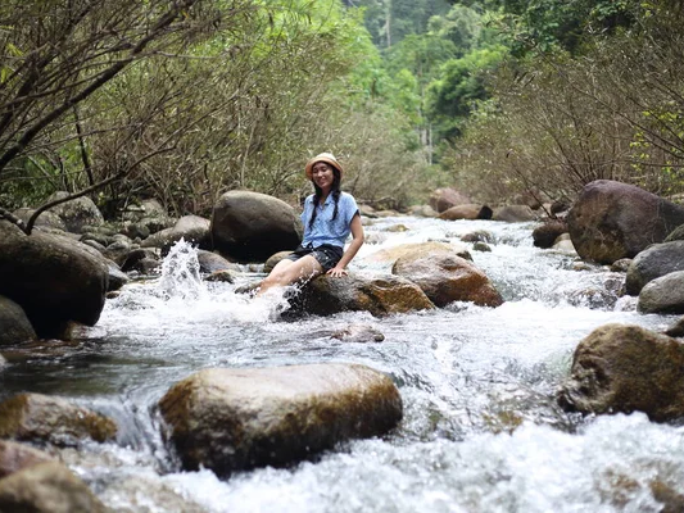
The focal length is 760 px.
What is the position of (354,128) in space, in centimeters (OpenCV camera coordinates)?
(40, -395, 2361)

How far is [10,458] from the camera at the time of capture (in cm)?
319

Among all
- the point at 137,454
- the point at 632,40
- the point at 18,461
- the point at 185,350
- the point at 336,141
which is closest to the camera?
the point at 18,461

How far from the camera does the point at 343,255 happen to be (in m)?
7.70

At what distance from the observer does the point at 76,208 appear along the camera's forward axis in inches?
504

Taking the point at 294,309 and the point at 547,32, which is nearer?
the point at 294,309

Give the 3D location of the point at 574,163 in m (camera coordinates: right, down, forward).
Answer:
(4.05, -1.62, 13.36)

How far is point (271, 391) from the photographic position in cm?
395

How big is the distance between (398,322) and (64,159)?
796cm

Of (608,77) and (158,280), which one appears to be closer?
(158,280)

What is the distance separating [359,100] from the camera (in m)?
30.0

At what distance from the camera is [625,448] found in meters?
4.14

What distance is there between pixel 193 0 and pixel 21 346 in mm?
2964

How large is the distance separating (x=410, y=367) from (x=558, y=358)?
1070 mm

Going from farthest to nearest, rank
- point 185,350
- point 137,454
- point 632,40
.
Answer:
point 632,40
point 185,350
point 137,454

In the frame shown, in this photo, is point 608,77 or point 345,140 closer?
point 608,77

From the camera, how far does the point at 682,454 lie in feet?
13.5

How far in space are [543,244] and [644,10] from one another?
411cm

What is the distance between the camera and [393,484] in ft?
12.2

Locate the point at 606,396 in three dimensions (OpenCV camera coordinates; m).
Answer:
(1.57, 0.83, 4.54)

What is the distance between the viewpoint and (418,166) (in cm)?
3164

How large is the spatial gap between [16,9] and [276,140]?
11281 millimetres

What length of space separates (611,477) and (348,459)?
1.32 metres
